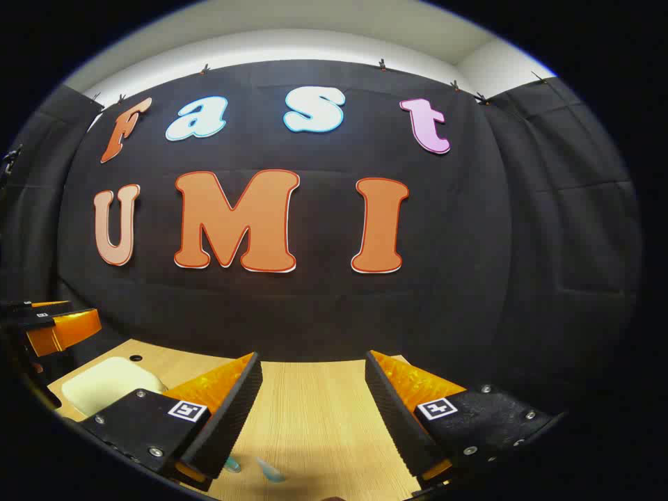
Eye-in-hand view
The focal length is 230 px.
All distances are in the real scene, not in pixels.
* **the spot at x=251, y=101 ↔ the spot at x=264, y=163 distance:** 11 inches
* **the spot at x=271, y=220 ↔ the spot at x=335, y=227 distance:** 7 inches
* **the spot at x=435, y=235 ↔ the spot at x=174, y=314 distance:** 35 inches
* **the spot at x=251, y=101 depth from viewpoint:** 21 inches
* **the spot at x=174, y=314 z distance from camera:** 22 inches
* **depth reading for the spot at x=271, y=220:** 23 inches
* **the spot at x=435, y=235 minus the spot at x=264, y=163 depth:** 5 inches
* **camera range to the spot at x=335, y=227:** 24 inches
